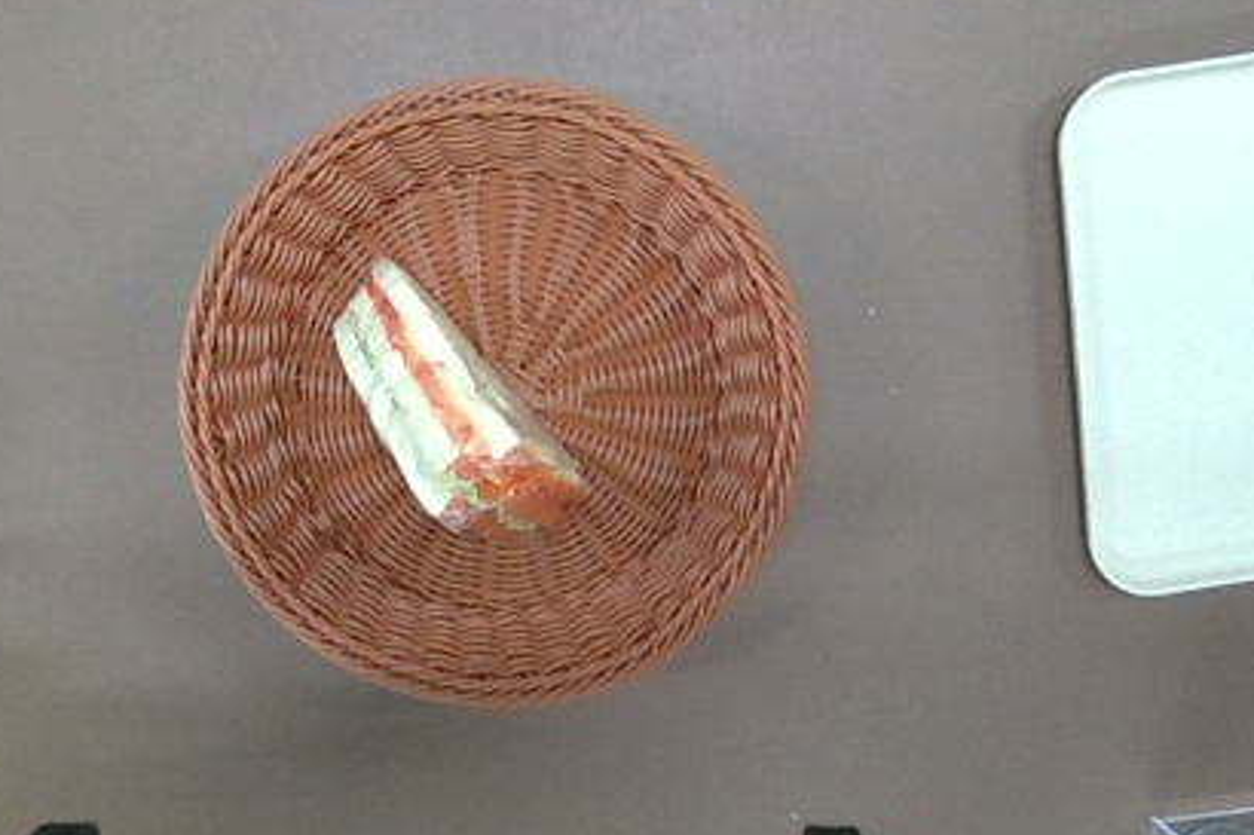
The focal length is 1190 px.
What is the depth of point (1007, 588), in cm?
62.2
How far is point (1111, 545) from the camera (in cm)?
61.6
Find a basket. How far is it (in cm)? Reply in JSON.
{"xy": [267, 478], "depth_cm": 58.0}
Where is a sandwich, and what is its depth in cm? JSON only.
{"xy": [448, 408], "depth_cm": 49.4}
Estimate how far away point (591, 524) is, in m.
0.604
